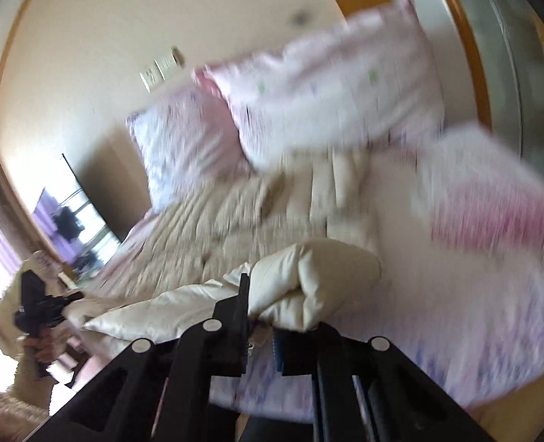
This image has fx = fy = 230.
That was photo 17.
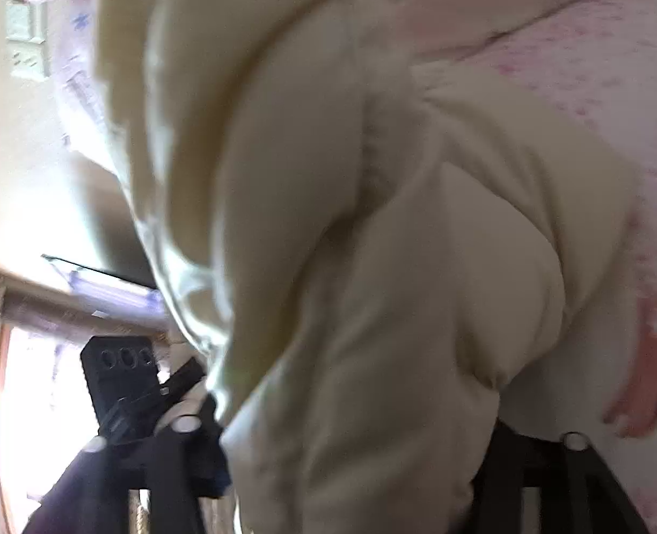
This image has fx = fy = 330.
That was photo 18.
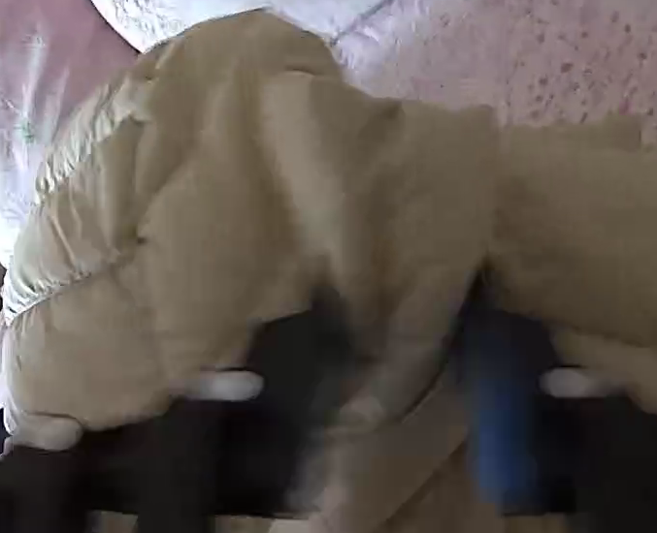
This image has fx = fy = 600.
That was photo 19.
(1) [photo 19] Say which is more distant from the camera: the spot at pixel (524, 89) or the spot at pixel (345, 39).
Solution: the spot at pixel (345, 39)
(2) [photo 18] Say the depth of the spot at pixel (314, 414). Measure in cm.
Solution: roughly 6.1cm
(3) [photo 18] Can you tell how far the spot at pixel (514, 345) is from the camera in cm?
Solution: roughly 7.0cm
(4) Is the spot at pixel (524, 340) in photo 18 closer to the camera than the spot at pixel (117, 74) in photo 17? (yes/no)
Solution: yes
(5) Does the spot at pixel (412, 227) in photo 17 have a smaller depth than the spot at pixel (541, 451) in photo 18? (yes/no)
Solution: no
